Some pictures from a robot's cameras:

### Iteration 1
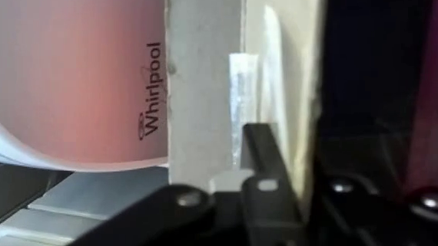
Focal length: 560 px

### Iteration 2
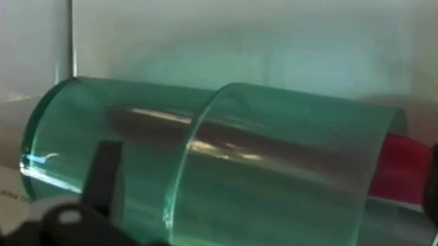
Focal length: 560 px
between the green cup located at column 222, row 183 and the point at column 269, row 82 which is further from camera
The point at column 269, row 82.
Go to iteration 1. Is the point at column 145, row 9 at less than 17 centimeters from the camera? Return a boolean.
False
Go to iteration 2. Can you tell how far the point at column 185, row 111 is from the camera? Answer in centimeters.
21.3 centimeters.
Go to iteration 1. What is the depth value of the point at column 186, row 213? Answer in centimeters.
11.6 centimeters.
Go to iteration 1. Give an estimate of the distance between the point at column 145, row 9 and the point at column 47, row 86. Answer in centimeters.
8.2 centimeters.
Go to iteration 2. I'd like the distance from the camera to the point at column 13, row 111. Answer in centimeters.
30.5 centimeters.
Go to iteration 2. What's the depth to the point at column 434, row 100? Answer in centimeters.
22.8 centimeters.
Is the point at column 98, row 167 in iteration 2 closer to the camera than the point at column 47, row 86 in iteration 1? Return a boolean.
True
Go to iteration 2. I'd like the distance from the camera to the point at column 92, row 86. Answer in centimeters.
24.3 centimeters.
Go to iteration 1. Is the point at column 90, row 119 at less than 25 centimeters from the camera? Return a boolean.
False
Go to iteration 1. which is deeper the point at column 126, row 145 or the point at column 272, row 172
The point at column 126, row 145.
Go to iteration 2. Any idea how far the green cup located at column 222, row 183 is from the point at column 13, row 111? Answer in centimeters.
16.5 centimeters.
